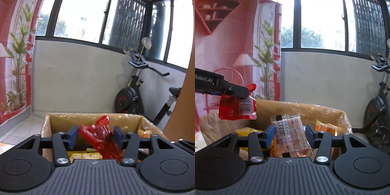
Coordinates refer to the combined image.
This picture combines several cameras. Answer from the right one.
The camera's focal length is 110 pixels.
Query: I'd like to know the distance between point (330, 24) and the box seen at (284, 108). Use m. Just the number.
Result: 1.61
Query: If I'm looking through this camera, how far away is the box seen at (284, 108)? Use m. Just the number.
Result: 0.30
Query: Tell me the distance from the viewpoint to point (300, 88). Use m. Just the number.
Result: 1.57
Query: How far back from the lens is point (289, 15)? Use m. Just the number.
Result: 1.43
Query: Which of point (330, 24) or point (323, 154) is the shorter distance from the camera?
Result: point (323, 154)
Query: Compare the depth of point (326, 31) and point (239, 90). Which is farther?
Result: point (326, 31)
Query: How far into the scene is point (353, 74), counting from the camera? Use m. Just the number.
Result: 1.31
